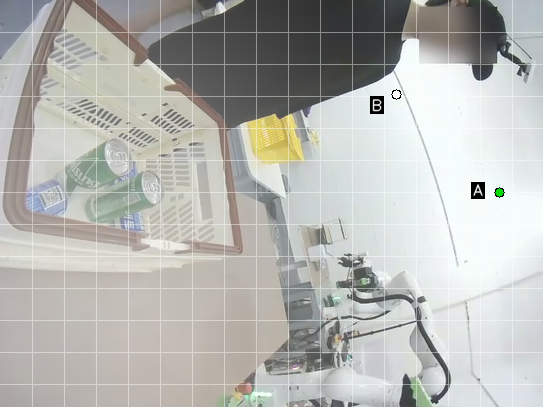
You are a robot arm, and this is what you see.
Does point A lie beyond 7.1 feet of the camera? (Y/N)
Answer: Y
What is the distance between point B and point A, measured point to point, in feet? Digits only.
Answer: 5.9
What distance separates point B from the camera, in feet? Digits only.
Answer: 11.7
